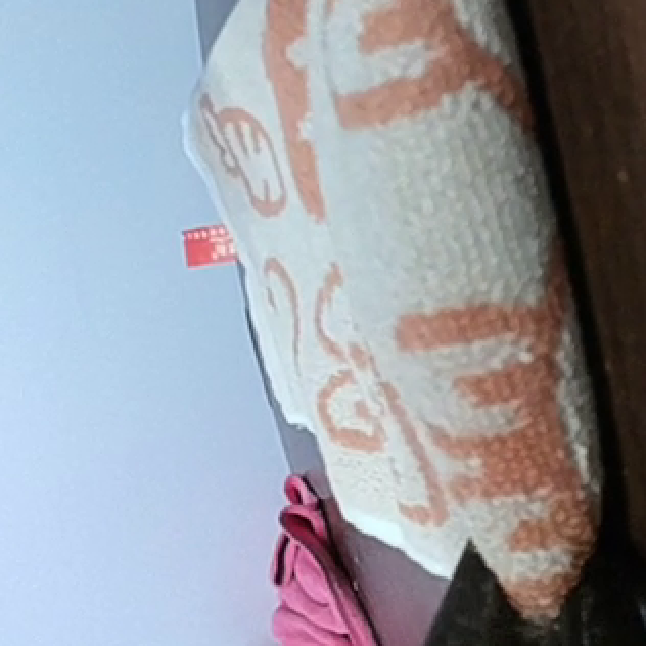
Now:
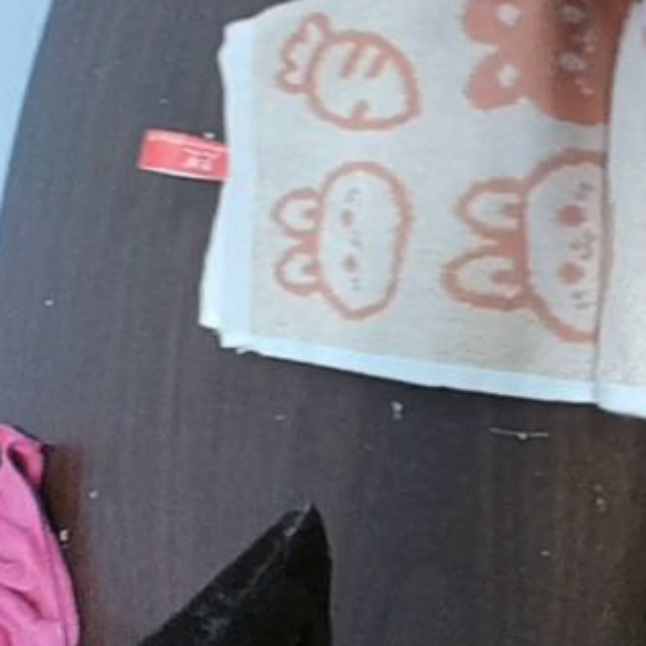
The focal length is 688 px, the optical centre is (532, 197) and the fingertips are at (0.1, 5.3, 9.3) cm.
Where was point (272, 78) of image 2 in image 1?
[219, 163]
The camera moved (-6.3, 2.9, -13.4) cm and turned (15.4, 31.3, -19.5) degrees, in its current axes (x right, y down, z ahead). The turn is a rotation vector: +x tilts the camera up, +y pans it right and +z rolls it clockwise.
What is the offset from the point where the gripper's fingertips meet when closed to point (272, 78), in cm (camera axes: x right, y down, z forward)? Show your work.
Match in image 1: (219, 163)
Lens distortion: large, but it has little effect on this depth
Corrected for the turn = (219, 163) rotated by (-15.4, -31.3, 19.5) degrees = (-451, 130)
Disparity in x = -451 − 272 = -723 px
Pixels from centre = -451 − 532 = -983 px
Depth = (focal length × move right − pixels from centre × move ahead) / disparity = (688 × (-6.3) − (-983) × (-13.4)) / (-723) = (-4334.4 − 13172.2) / (-723) = -17506.6 / (-723) = 24.2 cm
Right of the camera ≈ -9.7 cm
Down from the camera ≈ -4.4 cm
From the fingertips = (right, down, depth) − fingertips = (-9.7, -4.4, 24.2) − (0.1, 5.3, 9.3) = (-9.8, -9.7, 14.9) cm
Between the fingers? no
